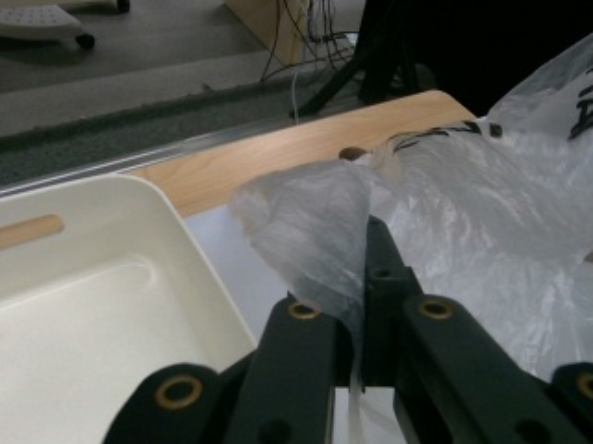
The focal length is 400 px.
Q1. Is the distance from the camera to pixel x=43, y=383 greater than the distance to pixel x=82, y=60? Write 1 for yes and 0 for no.
A1. 0

Q2. Can you tell how far pixel x=23, y=37 is from the camera? Tell me briefly.
A2. Maybe 1.44 m.

Q3. Less than 4.1 m from the camera: is that where pixel x=278, y=50 is? Write 1 for yes and 0 for no.
A3. 1

